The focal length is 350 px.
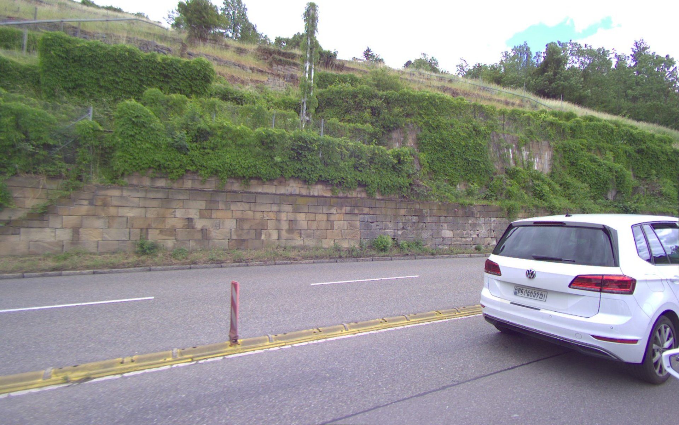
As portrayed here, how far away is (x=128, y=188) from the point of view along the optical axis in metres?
9.33

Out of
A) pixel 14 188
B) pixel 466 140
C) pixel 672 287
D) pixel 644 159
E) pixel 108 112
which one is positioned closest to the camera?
pixel 672 287

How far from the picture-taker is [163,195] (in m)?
9.73

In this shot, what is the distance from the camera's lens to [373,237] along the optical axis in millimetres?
12820

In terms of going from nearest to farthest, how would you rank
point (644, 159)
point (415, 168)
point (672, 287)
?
1. point (672, 287)
2. point (415, 168)
3. point (644, 159)

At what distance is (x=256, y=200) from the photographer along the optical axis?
11006 millimetres

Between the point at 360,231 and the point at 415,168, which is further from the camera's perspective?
the point at 415,168

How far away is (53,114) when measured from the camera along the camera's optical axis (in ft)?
31.2

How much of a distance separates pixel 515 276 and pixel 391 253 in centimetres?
946

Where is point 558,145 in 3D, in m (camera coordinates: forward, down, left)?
(20.28, -3.90, -12.62)

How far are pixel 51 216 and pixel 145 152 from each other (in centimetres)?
264

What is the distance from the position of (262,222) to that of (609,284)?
30.8ft

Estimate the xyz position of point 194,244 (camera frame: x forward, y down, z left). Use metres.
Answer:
(10.04, 0.83, 4.25)

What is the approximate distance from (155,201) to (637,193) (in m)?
25.4

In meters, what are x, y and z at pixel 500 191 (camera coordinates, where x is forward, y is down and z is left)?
(17.14, -1.13, -7.82)

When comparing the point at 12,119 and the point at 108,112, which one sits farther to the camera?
the point at 108,112

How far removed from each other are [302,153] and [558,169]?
1556 cm

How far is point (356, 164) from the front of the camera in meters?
13.4

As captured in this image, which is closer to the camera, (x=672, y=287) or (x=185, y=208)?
(x=672, y=287)

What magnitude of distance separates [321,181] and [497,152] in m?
10.7

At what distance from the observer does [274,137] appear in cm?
1130

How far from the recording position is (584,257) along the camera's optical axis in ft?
9.71

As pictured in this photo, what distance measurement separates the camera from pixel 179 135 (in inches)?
399
